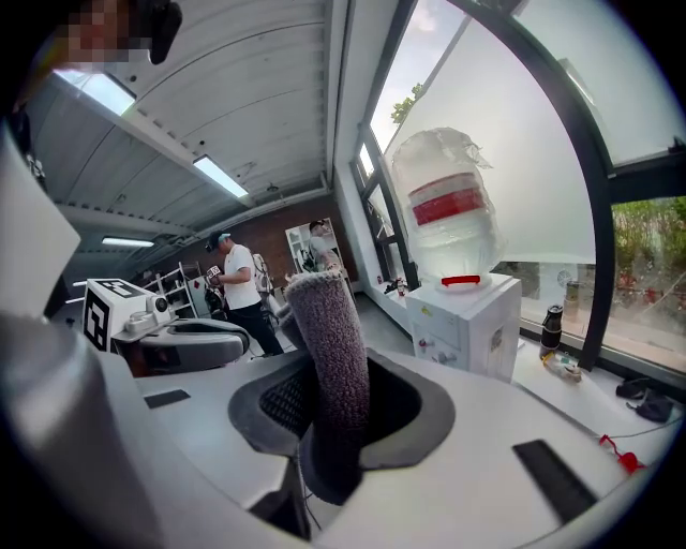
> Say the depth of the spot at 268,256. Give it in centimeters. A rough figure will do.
361
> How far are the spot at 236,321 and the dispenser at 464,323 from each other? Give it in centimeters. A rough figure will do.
188
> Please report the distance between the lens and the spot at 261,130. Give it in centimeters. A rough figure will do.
164
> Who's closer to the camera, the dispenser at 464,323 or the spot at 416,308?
dispenser at 464,323
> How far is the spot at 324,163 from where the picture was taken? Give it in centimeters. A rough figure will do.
297
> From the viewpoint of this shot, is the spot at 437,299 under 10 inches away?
no
